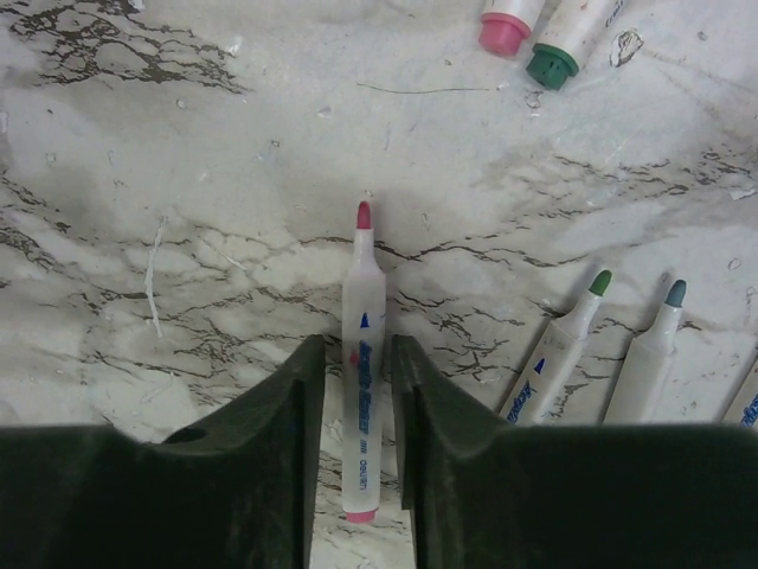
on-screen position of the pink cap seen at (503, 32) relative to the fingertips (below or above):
Above.
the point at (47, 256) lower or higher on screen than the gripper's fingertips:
Higher.
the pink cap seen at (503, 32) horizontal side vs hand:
Right.
